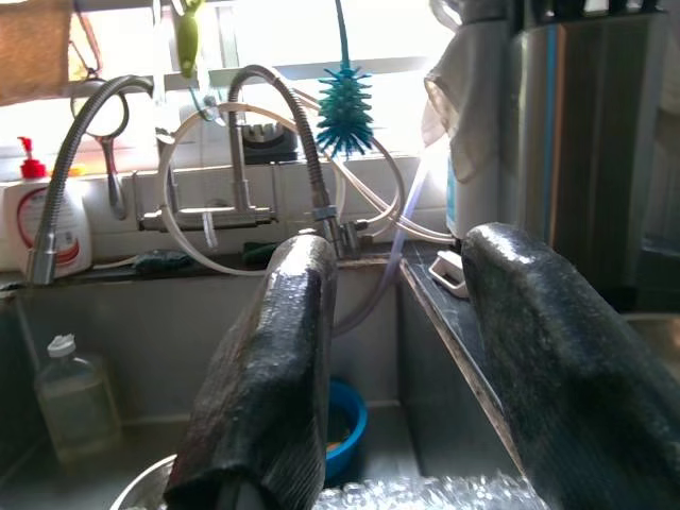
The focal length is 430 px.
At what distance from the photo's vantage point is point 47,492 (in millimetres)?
511

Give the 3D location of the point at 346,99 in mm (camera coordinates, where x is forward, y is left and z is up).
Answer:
(413, -8, 146)

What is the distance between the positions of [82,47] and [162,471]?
55.2cm

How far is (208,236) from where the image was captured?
1.744 feet

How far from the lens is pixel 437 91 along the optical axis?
0.47 metres

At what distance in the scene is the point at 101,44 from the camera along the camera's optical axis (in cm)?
58.9

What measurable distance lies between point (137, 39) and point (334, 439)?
1.957ft

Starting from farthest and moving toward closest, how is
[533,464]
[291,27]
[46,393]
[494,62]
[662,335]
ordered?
1. [291,27]
2. [46,393]
3. [494,62]
4. [662,335]
5. [533,464]

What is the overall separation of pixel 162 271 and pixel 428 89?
1.347 ft

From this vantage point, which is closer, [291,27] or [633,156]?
[633,156]

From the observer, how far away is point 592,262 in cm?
36.9

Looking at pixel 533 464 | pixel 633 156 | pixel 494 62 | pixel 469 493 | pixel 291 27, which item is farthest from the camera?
pixel 291 27

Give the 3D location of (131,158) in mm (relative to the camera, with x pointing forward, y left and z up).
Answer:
(617, 301, 132)

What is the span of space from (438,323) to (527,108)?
20.1cm

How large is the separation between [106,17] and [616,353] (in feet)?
2.33

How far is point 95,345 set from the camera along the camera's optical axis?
58.8 centimetres

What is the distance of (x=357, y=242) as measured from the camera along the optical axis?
416 mm

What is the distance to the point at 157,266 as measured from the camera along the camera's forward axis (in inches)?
22.44

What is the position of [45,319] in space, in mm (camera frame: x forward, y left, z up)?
(577, 400, -95)

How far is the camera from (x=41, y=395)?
1.727 ft

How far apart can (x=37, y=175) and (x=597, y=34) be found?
2.123 feet

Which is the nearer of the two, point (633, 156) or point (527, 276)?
point (527, 276)

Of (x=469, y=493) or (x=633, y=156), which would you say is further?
(x=633, y=156)
